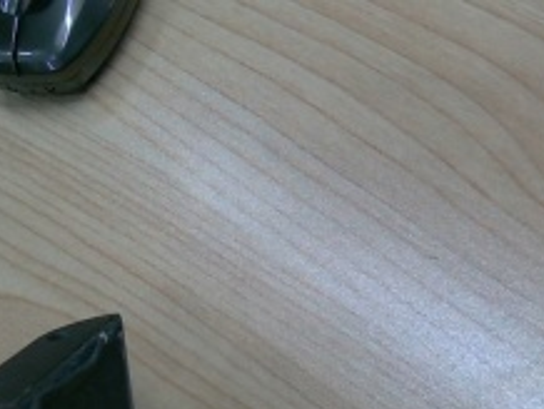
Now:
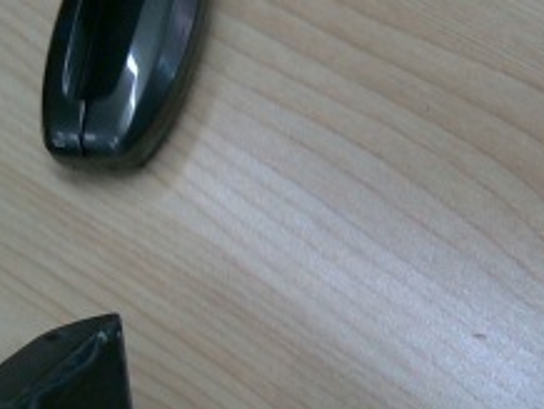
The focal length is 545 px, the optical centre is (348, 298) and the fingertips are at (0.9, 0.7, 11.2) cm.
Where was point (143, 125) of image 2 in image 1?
[82, 44]
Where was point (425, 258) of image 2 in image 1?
[382, 182]
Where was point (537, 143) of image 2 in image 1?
[495, 68]
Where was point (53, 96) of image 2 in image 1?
out of view
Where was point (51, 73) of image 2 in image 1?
out of view
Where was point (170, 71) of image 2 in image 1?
out of view
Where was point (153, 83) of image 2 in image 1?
[92, 2]
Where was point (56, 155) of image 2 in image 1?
out of view
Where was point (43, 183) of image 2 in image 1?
out of view
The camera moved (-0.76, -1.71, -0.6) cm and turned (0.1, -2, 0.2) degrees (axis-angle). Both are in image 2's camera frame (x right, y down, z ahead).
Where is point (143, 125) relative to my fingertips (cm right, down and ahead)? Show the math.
In image 1: (82, 44)
Lens distortion: small
Corrected for the turn = (82, 44) rotated by (-0.1, 2, -0.2) degrees = (105, 50)
Parallax in y = 50 - 125 = -75 px
Pixels from centre = 50 - 298 = -248 px
Depth = (focal length * move down - pixels from centre * move ahead) / parallax = (545 * (-1.71) - (-248) * (-0.6)) / (-75) = (-931.95 - 148.8) / (-75) = -1080.75 / (-75) = 14.4 cm
Right of the camera = (x - centre x) * depth / focal length = (143 - 348) * 14.4 / 545 = -5.4 cm
Down from the camera = (y - centre y) * depth / focal length = (125 - 298) * 14.4 / 545 = -4.6 cm
From the fingertips = (right, down, depth) - fingertips = (-5.4, -4.6, 14.4) - (0.9, 0.7, 11.2) = (-6.3, -5.3, 3.2) cm
Would the fingertips close on that exact spot? no
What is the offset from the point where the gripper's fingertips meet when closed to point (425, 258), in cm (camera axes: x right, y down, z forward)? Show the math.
In image 1: (382, 182)
Lens distortion: small
Corrected for the turn = (382, 182) rotated by (-0.1, 2, -0.2) degrees = (401, 183)
Parallax in y = 183 - 258 = -75 px
Pixels from centre = 183 - 298 = -115 px
Depth = (focal length * move down - pixels from centre * move ahead) / parallax = (545 * (-1.71) - (-115) * (-0.6)) / (-75) = (-931.95 - 69) / (-75) = -1000.95 / (-75) = 13.3 cm
Right of the camera = (x - centre x) * depth / focal length = (425 - 348) * 13.3 / 545 = 1.9 cm
Down from the camera = (y - centre y) * depth / focal length = (258 - 298) * 13.3 / 545 = -1.0 cm
From the fingertips = (right, down, depth) - fingertips = (1.9, -1.0, 13.3) - (0.9, 0.7, 11.2) = (1.0, -1.7, 2.1) cm
Would the fingertips close on that exact spot? no
